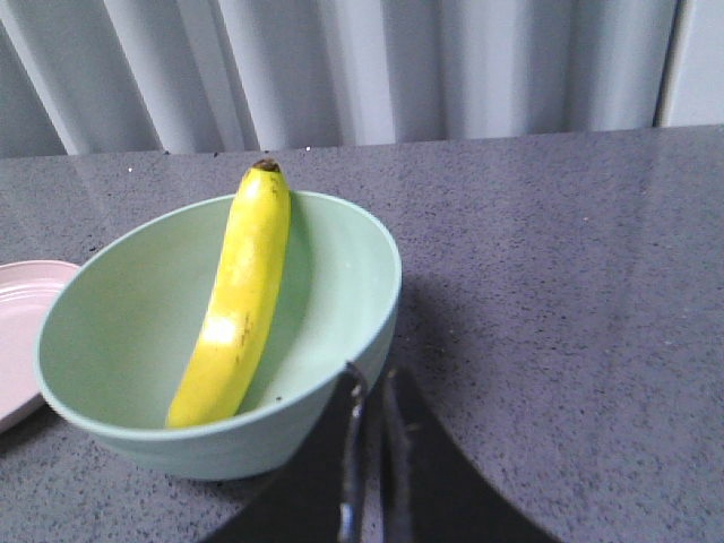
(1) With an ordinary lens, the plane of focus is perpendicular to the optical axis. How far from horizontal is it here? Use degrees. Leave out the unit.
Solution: 52
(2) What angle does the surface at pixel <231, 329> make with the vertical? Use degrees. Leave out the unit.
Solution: 59
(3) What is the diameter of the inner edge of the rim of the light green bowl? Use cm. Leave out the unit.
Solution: 18.5
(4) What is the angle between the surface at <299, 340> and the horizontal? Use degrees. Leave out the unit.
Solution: 16
